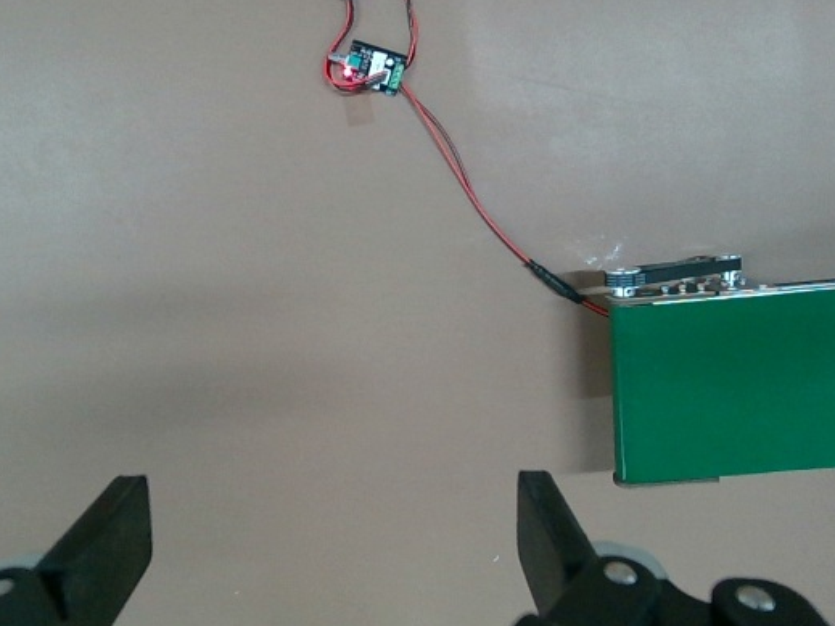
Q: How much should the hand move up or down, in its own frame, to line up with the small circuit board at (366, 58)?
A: up by 0.193 meters
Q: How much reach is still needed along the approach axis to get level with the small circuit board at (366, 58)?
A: approx. 0.381 meters
